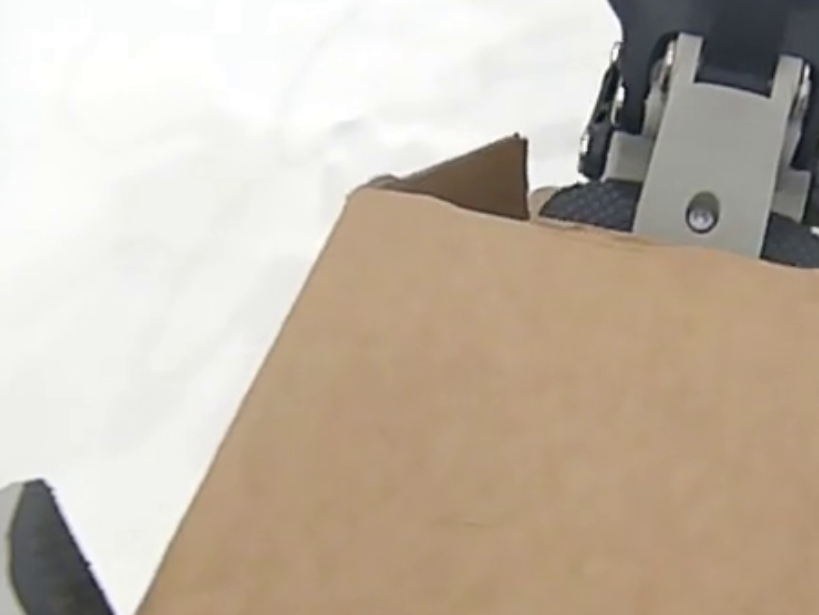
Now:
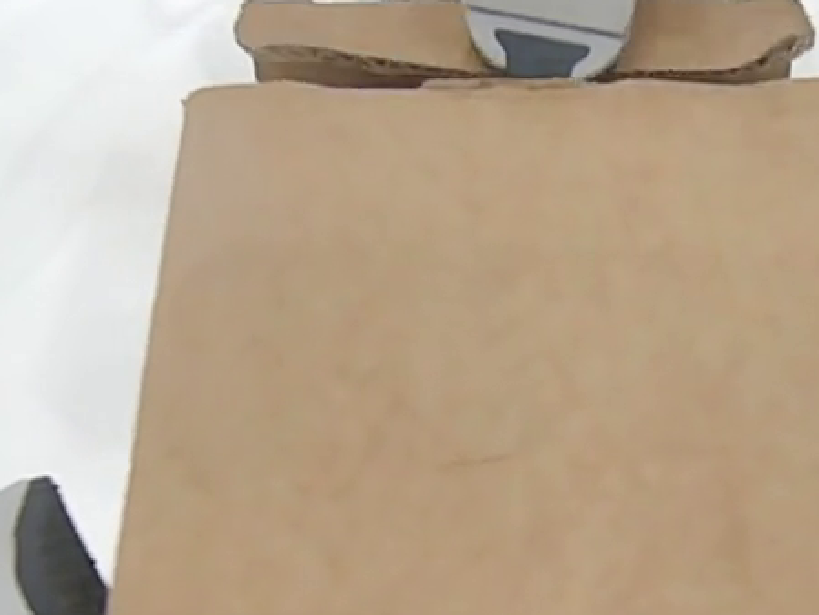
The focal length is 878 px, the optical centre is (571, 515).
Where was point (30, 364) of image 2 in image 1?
[105, 484]
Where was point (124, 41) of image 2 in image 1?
[189, 176]
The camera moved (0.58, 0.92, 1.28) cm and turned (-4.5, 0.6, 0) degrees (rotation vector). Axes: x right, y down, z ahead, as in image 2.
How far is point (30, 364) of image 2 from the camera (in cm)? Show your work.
In image 1: (105, 484)
Lens distortion: too large to triangulate
Depth ≈ 17.8 cm
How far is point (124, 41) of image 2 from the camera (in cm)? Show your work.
In image 1: (189, 176)
Lens distortion: too large to triangulate
Depth ≈ 23.0 cm
